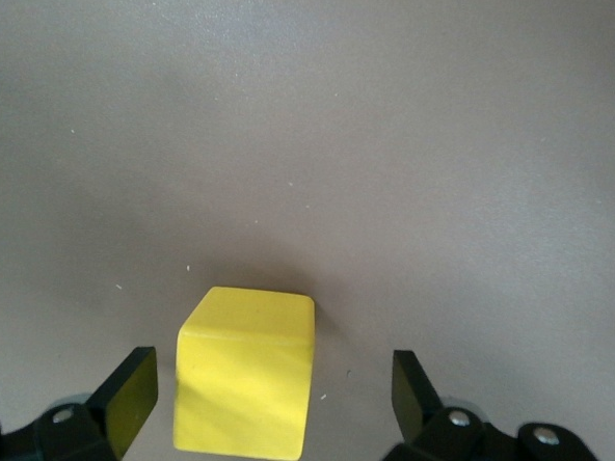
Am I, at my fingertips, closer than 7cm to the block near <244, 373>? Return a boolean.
true
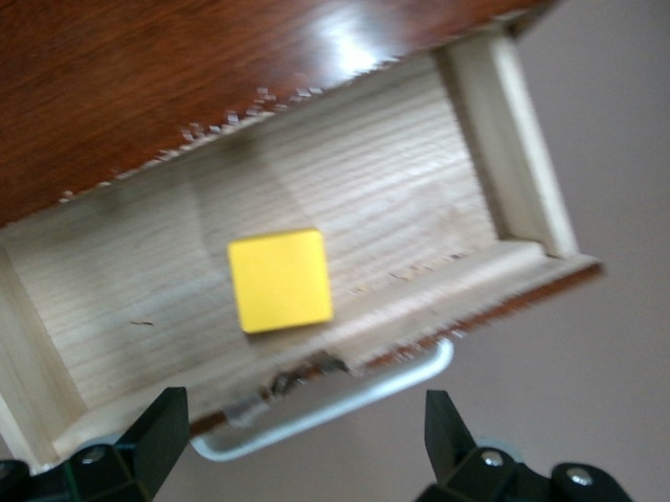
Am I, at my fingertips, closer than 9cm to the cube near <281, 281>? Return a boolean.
true
